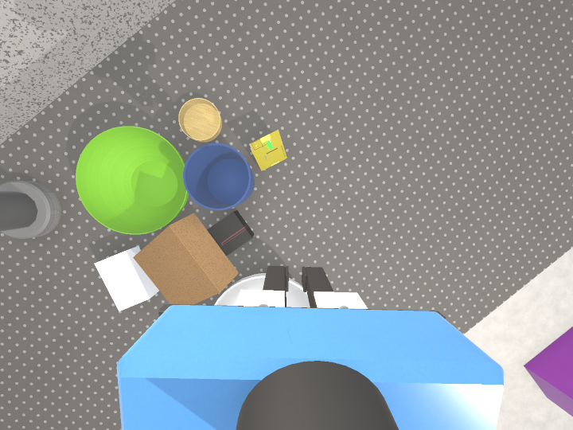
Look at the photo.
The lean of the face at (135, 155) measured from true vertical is 47°.
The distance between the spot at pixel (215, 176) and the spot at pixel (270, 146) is 10.4 cm.
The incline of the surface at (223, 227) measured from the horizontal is 0°.
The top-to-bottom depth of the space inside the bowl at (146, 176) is 5.7 cm.
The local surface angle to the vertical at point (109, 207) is 31°.
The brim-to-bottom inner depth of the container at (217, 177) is 8.6 cm.
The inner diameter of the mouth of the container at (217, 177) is 7.9 cm.
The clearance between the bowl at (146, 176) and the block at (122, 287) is 3.9 cm.
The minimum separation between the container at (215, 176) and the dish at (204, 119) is 3.3 cm.
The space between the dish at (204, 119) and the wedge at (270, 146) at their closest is 5.8 cm.
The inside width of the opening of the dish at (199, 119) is 6.1 cm.
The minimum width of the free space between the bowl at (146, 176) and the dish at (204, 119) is 3.3 cm.
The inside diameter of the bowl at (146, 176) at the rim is 14.5 cm.
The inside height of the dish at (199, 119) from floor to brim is 1.5 cm.
